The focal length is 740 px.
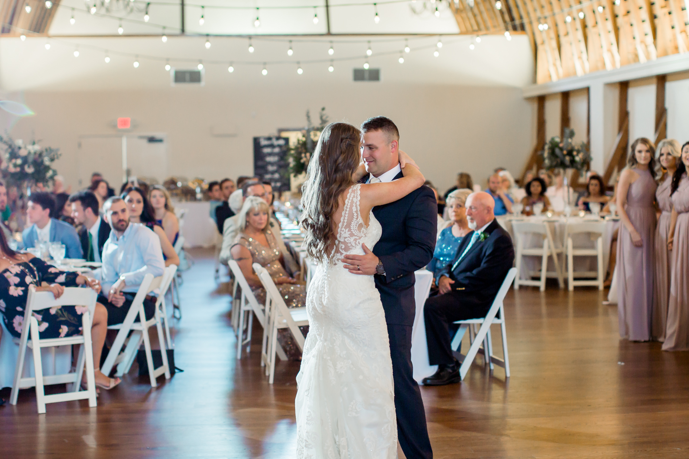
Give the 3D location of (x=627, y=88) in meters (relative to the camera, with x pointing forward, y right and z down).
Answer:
(13.45, 5.23, -2.60)

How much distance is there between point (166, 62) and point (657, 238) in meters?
12.1

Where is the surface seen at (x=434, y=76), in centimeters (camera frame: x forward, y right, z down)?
(1625, 200, -340)

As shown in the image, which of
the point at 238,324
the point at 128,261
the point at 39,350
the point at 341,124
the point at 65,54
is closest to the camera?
the point at 341,124

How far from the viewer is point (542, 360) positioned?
5.57m

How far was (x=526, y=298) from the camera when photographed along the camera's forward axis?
8.45 m

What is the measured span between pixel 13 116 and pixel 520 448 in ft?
47.4

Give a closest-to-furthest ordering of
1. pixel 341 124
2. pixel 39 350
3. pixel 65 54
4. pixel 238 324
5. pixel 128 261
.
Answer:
pixel 341 124 < pixel 39 350 < pixel 128 261 < pixel 238 324 < pixel 65 54

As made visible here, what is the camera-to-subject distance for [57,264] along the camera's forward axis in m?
5.79

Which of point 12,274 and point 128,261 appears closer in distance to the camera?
point 12,274

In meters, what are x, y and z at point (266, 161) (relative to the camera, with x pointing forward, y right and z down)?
(16.00, -1.69, -1.47)

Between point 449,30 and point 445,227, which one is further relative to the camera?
point 449,30

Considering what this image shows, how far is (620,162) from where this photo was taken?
44.5ft

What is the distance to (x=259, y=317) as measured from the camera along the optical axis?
19.0 ft

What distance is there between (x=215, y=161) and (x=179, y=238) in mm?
7939

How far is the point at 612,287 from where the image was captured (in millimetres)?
7873

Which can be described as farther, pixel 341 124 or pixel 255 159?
pixel 255 159

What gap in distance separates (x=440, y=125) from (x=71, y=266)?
11591 millimetres

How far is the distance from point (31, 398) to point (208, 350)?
64.1 inches

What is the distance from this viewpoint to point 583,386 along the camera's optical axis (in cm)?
486

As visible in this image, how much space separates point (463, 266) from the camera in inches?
207

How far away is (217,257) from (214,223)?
4.33 feet

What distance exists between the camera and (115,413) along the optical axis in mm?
4490
